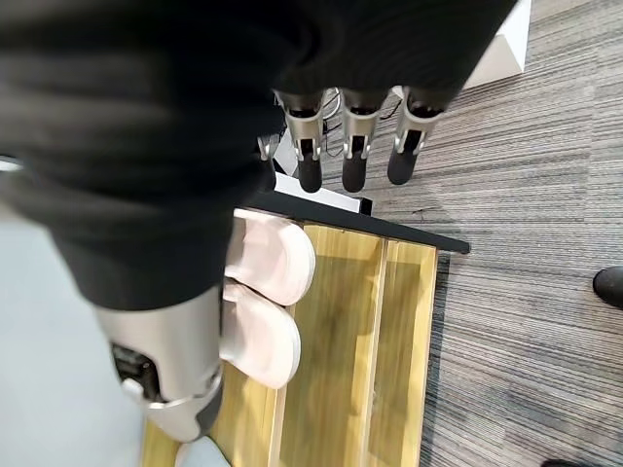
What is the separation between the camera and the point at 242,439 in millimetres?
377

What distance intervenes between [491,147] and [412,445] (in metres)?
0.58

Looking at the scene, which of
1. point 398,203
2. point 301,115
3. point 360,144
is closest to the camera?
point 301,115

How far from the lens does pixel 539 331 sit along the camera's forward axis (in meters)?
0.52

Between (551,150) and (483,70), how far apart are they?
0.642 feet

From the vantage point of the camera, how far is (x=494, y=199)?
590 mm

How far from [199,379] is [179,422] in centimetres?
1.5

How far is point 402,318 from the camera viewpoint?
59.1cm

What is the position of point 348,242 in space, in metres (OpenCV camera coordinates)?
(0.085, -0.007, 0.502)

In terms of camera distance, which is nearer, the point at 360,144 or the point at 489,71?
the point at 360,144

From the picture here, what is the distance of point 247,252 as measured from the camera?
0.37m

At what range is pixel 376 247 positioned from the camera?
0.47 m

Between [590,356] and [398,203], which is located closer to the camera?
[590,356]

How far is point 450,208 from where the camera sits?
0.65 metres

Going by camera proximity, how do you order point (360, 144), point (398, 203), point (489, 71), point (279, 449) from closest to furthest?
1. point (360, 144)
2. point (279, 449)
3. point (489, 71)
4. point (398, 203)

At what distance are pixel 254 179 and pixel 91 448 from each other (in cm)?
53.5

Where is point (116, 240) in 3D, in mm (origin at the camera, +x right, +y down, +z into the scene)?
(-29, -1, 48)

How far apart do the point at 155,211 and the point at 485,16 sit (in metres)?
0.07

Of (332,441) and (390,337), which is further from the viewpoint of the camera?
(390,337)

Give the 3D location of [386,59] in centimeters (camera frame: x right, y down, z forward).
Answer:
(1.8, -3.8, 6.2)

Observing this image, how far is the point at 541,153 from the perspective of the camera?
1.781 ft

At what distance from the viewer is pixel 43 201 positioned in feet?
0.15

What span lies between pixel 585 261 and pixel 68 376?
30.66 inches
